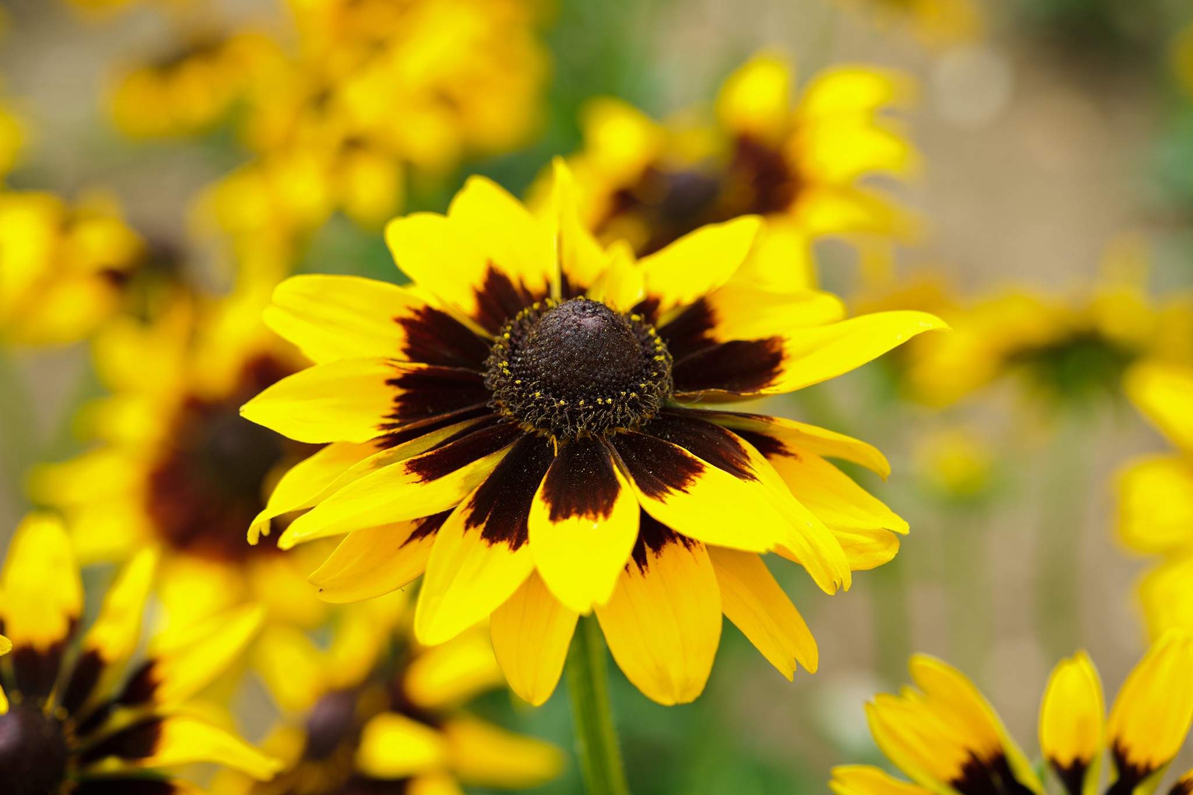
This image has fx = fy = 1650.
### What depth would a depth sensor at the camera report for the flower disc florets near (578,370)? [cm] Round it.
20 centimetres.

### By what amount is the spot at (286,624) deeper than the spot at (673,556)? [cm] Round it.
8 centimetres.

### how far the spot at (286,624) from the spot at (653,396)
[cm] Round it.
10 centimetres.

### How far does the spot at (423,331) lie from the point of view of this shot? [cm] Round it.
21 centimetres.

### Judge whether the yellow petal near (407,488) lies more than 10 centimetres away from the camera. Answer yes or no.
Yes.

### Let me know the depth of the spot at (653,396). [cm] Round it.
20 centimetres.

